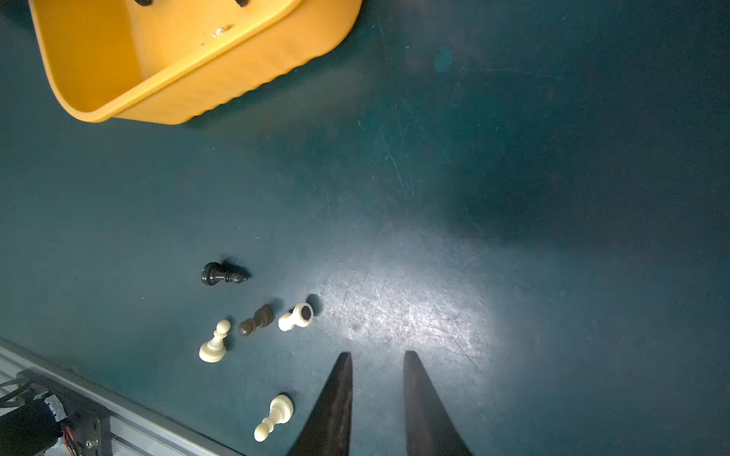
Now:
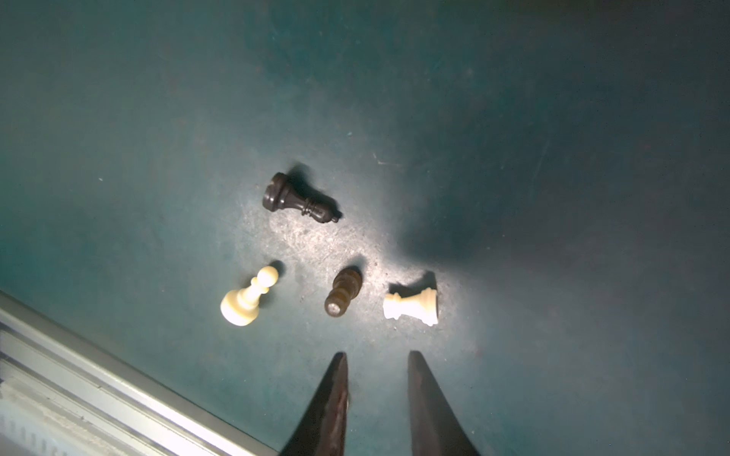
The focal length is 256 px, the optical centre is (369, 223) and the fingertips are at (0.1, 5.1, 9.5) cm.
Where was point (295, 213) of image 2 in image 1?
[225, 284]
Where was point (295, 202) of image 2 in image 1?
[218, 276]
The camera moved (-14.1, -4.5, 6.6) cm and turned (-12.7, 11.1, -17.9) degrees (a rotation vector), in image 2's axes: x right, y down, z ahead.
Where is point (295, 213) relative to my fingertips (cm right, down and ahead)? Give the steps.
Same point in image 1: (225, 284)
Lens distortion: small
Corrected for the turn = (225, 284) rotated by (12.7, -11.1, 17.9) degrees = (148, 170)
Shift in x = 148 − 295 = -147 px
Pixels from centre = 148 − 369 = -221 px
Depth = (focal length × move right − pixels from centre × move ahead) / shift = (256 × (-14.1) − (-221) × 6.6) / (-147) = (-3609.6 − (-1458.6)) / (-147) = -2151 / (-147) = 14.6 cm
Right of the camera = (x − centre x) × depth / focal length = (295 − 369) × 14.6 / 256 = -4.2 cm
Down from the camera = (y − centre y) × depth / focal length = (213 − 223) × 14.6 / 256 = -0.6 cm
From the fingertips = (right, down, depth) − fingertips = (-4.2, -0.6, 14.6) − (0.1, 5.1, 9.5) = (-4.3, -5.7, 5.1) cm
Would closing now pinch that exact spot? no
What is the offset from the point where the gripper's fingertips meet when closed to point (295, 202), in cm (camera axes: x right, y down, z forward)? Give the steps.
Same point in image 1: (218, 276)
Lens distortion: small
Corrected for the turn = (218, 276) rotated by (12.7, -11.1, 17.9) degrees = (141, 158)
Shift in x = 141 − 295 = -154 px
Pixels from centre = 141 − 369 = -228 px
Depth = (focal length × move right − pixels from centre × move ahead) / shift = (256 × (-14.1) − (-228) × 6.6) / (-154) = (-3609.6 − (-1504.8)) / (-154) = -2104.8 / (-154) = 13.7 cm
Right of the camera = (x − centre x) × depth / focal length = (295 − 369) × 13.7 / 256 = -4.0 cm
Down from the camera = (y − centre y) × depth / focal length = (202 − 223) × 13.7 / 256 = -1.1 cm
From the fingertips = (right, down, depth) − fingertips = (-4.0, -1.1, 13.7) − (0.1, 5.1, 9.5) = (-4.1, -6.2, 4.2) cm
Would closing now pinch that exact spot? no
